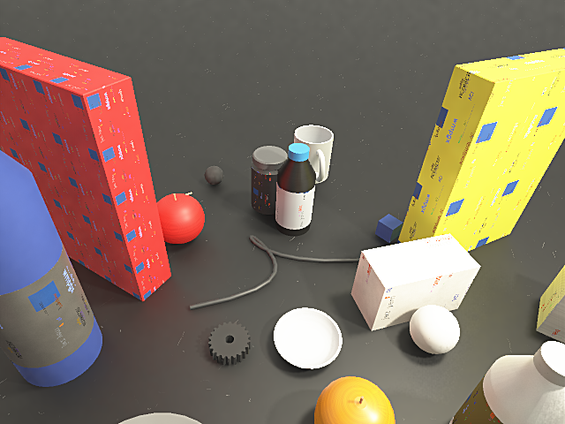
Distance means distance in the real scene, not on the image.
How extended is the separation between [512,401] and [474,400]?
0.05 meters

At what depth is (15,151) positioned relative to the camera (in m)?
0.47

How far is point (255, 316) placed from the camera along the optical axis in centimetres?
50.4

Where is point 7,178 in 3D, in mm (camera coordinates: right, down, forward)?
(-212, -26, 298)

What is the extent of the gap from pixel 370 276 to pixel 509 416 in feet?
0.65

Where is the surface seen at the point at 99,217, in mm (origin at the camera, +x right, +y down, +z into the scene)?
(-211, 7, 445)

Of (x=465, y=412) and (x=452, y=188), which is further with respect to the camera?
(x=452, y=188)

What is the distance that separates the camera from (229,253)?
0.59m

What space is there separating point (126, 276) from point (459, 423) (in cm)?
41.1

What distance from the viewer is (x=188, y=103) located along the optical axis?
994 mm

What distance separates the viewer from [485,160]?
1.565 ft

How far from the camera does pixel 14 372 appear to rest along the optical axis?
433mm

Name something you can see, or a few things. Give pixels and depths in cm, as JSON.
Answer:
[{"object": "cube", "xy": [388, 228], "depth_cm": 61.2}, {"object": "box", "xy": [489, 148], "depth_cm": 46.6}, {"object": "jar", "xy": [266, 177], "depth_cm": 60.9}]

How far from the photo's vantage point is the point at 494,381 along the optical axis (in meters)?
0.33

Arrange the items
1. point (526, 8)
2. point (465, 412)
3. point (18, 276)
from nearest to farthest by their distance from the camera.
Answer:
point (18, 276) < point (465, 412) < point (526, 8)

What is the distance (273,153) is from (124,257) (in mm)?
275

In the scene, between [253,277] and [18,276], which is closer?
[18,276]

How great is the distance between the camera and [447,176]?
485 mm
